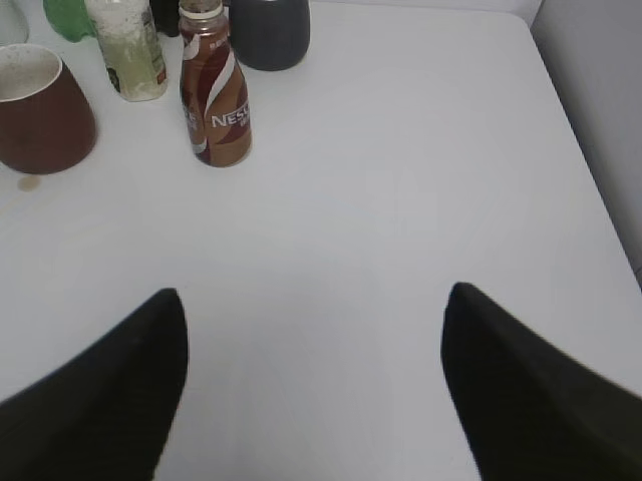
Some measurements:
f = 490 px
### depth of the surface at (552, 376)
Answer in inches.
3.2 in

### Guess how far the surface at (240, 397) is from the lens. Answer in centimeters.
33.7 cm

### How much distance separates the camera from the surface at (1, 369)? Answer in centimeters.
34.1 cm

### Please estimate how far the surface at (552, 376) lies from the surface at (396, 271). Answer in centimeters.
32.2 cm

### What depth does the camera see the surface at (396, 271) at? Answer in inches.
15.8 in

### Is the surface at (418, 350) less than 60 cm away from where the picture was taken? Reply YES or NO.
YES

